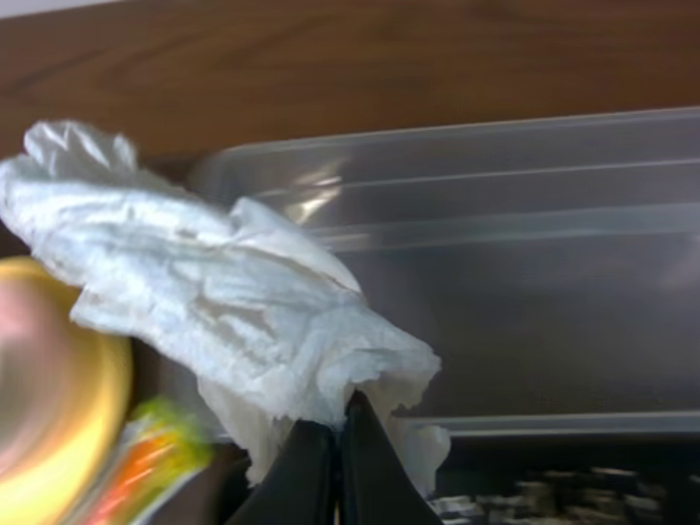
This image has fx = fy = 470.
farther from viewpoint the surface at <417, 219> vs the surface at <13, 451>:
surface at <417, 219>
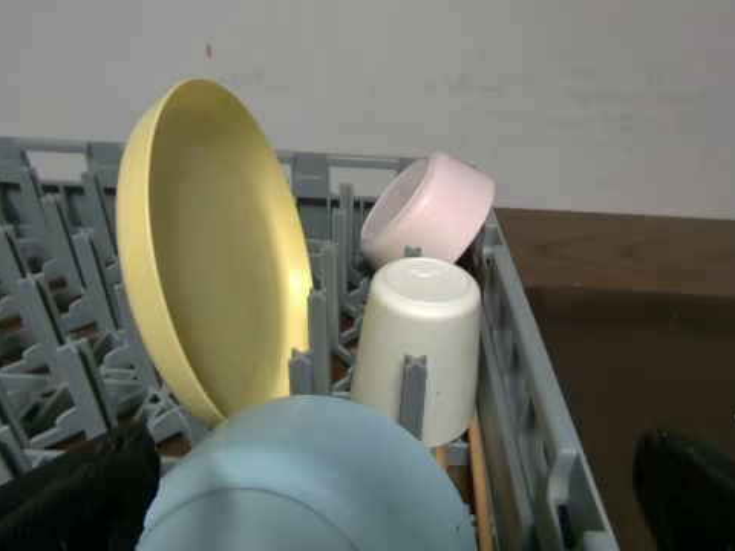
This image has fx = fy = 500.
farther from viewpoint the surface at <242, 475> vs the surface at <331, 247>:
surface at <331, 247>
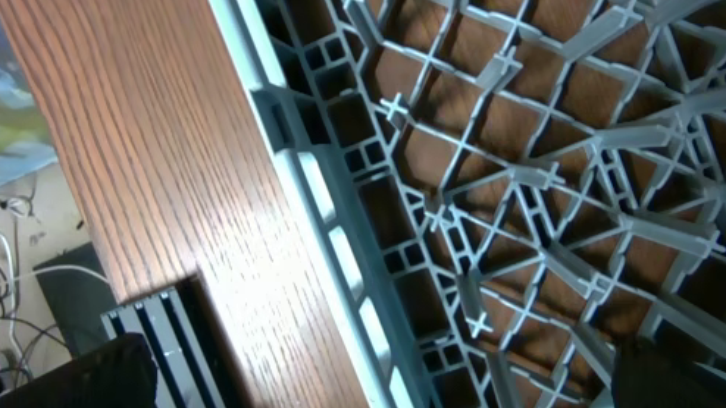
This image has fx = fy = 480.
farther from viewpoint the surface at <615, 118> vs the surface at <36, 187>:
surface at <36, 187>
